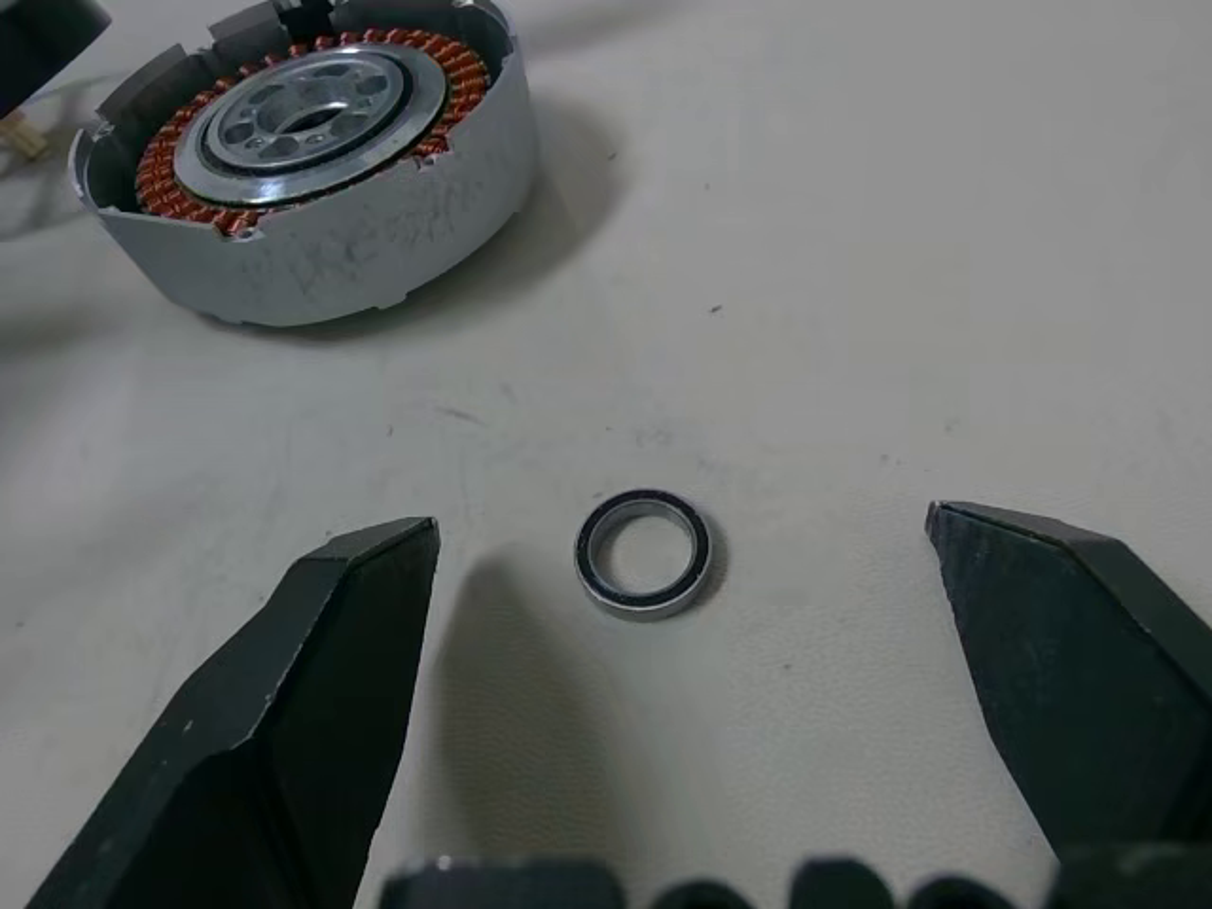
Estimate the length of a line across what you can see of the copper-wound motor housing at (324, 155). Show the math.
Real span ≈ 9.2 cm
Edge pixels: (84, 204), (532, 114)
Span in pixels = √((532 − 84)² + (204 − 114)²) = 457 px
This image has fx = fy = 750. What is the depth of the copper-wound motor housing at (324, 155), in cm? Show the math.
Distance from the camera = focal length × real span ÷ span in pixels = 750 × 9.2 ÷ 457 = 15.1 cm
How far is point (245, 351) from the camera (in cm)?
15.8
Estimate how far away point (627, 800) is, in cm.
9.4
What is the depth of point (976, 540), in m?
0.087
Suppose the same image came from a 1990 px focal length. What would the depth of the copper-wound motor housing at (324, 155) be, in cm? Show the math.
Distance from the camera = focal length × real span ÷ span in pixels = 1990 × 9.2 ÷ 457 = 40.1 cm
